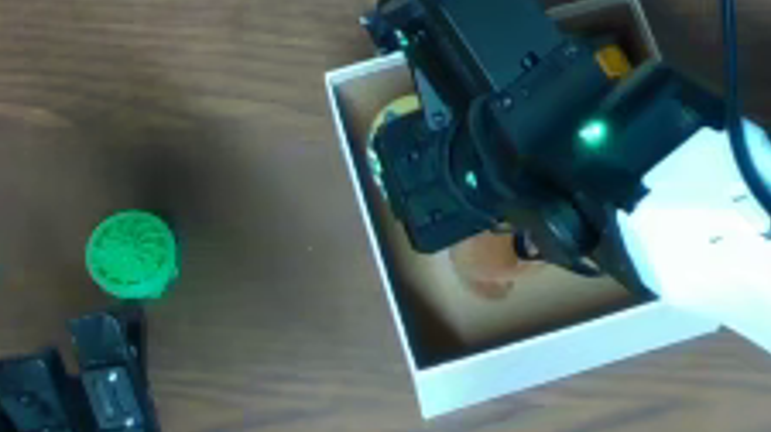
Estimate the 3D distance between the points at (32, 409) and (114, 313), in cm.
4.8
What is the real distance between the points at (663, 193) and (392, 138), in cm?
21.1
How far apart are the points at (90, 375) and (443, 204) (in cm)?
21.9
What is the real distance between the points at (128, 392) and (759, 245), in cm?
24.9
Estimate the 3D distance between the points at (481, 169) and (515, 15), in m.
0.096
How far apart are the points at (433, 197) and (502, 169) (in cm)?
8.0
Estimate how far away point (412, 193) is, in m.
0.761
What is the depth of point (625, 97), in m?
0.618
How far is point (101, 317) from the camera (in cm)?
60.6
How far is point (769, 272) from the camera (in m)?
0.539
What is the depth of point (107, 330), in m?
0.608
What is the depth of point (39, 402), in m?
0.592
